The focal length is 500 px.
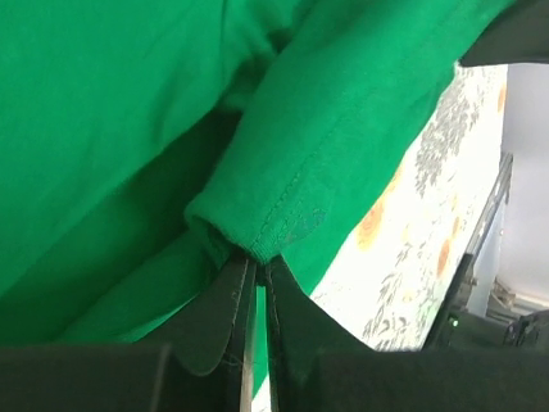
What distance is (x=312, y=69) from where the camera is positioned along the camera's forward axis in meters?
0.156

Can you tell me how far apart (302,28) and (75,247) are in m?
0.110

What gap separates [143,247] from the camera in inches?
5.70

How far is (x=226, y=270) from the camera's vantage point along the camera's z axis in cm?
12.2

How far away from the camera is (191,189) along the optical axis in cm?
15.7

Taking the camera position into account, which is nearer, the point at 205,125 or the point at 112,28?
the point at 112,28

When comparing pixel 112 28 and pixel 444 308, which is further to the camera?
pixel 444 308

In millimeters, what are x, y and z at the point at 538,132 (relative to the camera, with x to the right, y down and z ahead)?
(341, -95, 654)

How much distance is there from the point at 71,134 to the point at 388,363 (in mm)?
104

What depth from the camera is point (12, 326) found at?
11.5cm

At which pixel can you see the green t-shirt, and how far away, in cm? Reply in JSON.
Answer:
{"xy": [349, 130], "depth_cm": 15.7}

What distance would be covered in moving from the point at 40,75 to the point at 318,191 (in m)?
0.080

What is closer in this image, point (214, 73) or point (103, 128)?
point (103, 128)

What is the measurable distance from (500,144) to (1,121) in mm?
701

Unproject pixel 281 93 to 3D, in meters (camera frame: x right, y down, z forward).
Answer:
(0.002, -0.034, 0.152)

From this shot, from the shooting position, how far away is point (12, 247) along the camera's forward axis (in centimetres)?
11.0

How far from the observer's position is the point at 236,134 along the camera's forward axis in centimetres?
14.9

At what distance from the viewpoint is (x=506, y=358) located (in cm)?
3.3
